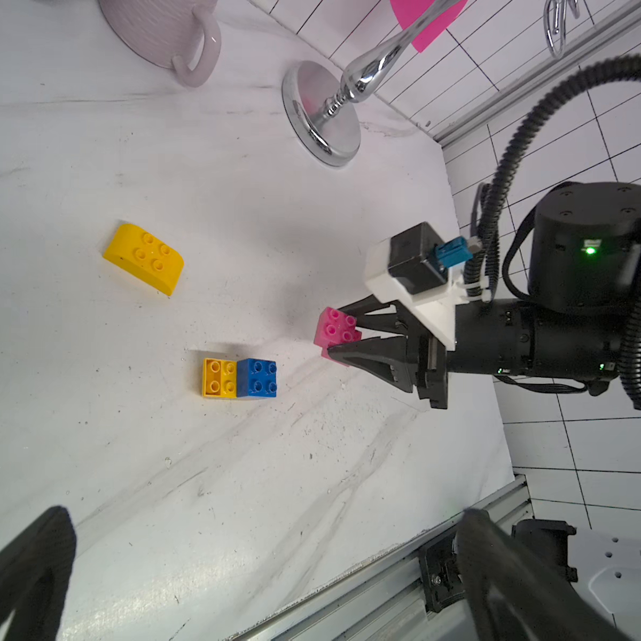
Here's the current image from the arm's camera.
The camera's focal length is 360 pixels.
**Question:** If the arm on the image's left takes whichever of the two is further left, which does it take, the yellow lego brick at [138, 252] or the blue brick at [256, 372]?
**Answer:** the yellow lego brick

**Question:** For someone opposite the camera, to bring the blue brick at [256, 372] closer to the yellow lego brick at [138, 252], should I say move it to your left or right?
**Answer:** right

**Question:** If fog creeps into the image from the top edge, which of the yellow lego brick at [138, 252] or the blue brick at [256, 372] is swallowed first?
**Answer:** the yellow lego brick

